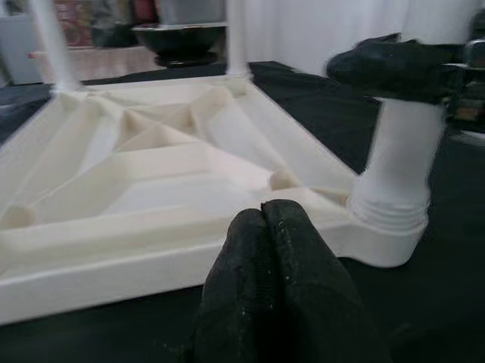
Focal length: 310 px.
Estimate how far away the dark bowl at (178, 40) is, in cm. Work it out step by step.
Physical span ≈ 20.9 cm
Edge pixels: (139, 40), (217, 40)
Span in pixels = 217 − 139 = 78 px
Depth = focal length × physical span ÷ span in pixels = 310 × 20.9 ÷ 78 = 83.1 cm
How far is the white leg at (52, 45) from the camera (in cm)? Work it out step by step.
Physical span ≈ 2.9 cm
Edge pixels: (45, 48), (65, 42)
Span in pixels = √((65 − 45)² + (48 − 42)²) = 21 px
Depth = focal length × physical span ÷ span in pixels = 310 × 2.9 ÷ 21 = 42.8 cm
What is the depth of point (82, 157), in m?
0.32
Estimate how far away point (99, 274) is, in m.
0.18
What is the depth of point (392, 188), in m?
0.19
